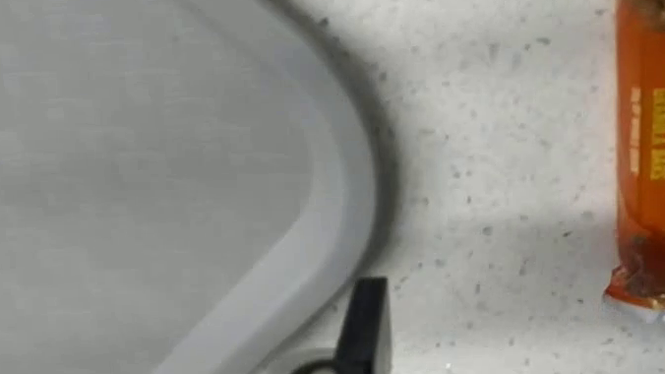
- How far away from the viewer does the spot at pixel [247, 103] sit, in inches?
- Depth: 8.1 in.
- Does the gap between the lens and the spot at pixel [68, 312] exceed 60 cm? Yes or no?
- no
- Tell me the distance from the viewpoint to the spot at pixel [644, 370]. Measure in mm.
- Maybe 234 mm.
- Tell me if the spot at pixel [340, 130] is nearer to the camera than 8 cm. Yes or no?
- no
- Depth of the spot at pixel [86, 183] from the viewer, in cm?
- Depth: 22.6 cm.
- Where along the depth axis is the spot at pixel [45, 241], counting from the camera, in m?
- 0.238 m, roughly.
